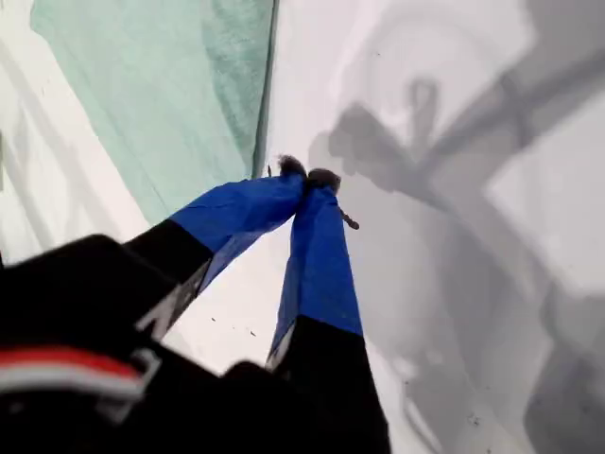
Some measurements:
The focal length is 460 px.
<question>Camera distance of pixel x=367, y=97?
A) 17.5 centimeters
B) 9.4 centimeters
C) 2.7 centimeters
D) 5.0 centimeters</question>
<answer>A</answer>
<question>Camera distance of pixel x=96, y=165?
A) 35.6 centimeters
B) 16.5 centimeters
C) 7.7 centimeters</question>
<answer>A</answer>
<question>Camera distance of pixel x=285, y=148?
A) 34.4 centimeters
B) 13.0 centimeters
C) 8.0 centimeters
D) 21.2 centimeters</question>
<answer>D</answer>
